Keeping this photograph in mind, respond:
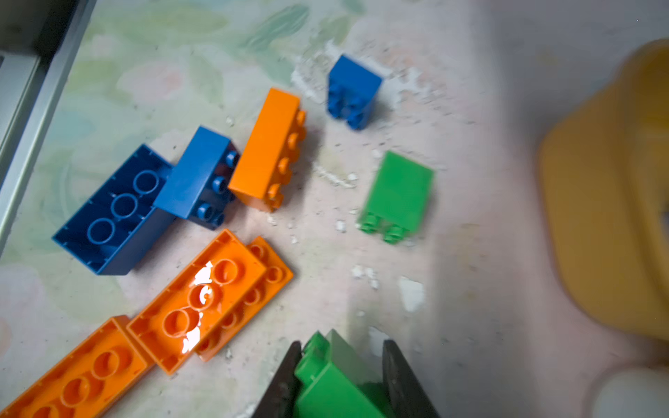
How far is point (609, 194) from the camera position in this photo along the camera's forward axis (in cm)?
13.0

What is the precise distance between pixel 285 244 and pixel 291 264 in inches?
0.51

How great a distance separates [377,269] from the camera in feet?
0.51

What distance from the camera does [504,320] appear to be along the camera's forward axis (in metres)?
0.16

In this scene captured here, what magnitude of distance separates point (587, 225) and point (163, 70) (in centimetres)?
29.9

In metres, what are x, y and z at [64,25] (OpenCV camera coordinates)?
(-0.200, -0.131, 0.172)

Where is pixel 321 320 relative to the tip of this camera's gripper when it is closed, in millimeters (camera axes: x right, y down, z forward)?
(-10, 9, 52)

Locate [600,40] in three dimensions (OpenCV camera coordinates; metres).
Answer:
(0.244, -0.157, 0.222)

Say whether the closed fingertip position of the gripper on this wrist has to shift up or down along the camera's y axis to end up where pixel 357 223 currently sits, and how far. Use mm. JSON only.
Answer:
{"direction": "up", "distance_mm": 46}

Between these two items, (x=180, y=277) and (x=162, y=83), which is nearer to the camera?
(x=180, y=277)

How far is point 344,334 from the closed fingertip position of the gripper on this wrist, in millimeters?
55

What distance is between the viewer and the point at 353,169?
0.17 meters

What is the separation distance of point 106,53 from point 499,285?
319 millimetres

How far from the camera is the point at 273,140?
135mm

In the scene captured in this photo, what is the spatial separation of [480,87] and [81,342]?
1.041 ft

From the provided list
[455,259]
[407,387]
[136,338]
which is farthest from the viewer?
[455,259]

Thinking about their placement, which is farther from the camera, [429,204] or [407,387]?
[429,204]

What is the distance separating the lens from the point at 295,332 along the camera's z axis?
14.4cm

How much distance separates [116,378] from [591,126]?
0.979 ft

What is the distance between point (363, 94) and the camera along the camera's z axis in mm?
147

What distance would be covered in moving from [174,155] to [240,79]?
0.07 m

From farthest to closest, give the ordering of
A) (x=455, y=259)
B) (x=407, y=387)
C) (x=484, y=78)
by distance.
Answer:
1. (x=484, y=78)
2. (x=455, y=259)
3. (x=407, y=387)

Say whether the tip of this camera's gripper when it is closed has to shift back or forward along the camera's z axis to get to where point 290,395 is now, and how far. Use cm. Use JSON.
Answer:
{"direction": "back", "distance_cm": 2.5}

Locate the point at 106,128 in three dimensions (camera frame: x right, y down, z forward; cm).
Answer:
(-15.8, -5.7, 15.9)

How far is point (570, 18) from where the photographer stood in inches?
8.86

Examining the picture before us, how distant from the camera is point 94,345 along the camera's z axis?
12.4 centimetres
